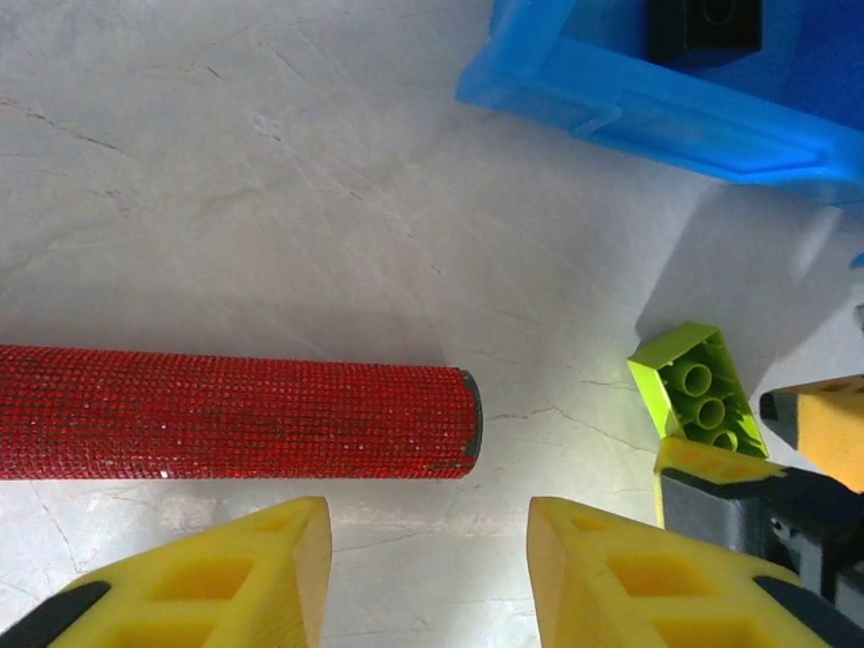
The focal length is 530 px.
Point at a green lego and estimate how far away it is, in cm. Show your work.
Location: (685, 374)
Opposite edges: (653, 420), (740, 384)
Apparent span = √((740 − 653)² + (420 − 384)²) = 94 px
True span ≈ 3.6 cm
Distance = focal length × true span ÷ apparent span = 530 × 3.6 ÷ 94 = 20.3 cm
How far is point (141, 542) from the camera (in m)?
0.19
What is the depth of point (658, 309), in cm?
22.1
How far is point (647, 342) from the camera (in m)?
0.22
